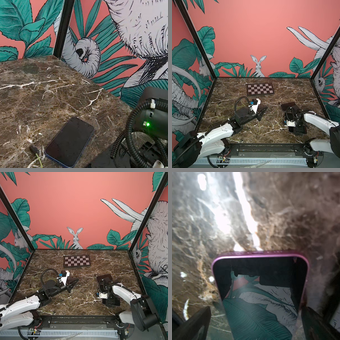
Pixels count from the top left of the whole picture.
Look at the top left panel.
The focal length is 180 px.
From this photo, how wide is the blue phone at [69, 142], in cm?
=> About 7.3cm across.
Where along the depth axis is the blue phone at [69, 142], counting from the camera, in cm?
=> I'd say 41.9cm.
